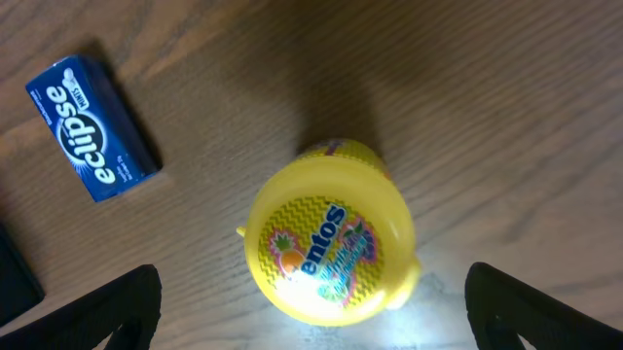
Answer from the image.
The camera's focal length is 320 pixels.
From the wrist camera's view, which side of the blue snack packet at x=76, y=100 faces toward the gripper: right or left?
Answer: right
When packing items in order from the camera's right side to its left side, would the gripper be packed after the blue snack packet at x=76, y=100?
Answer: no
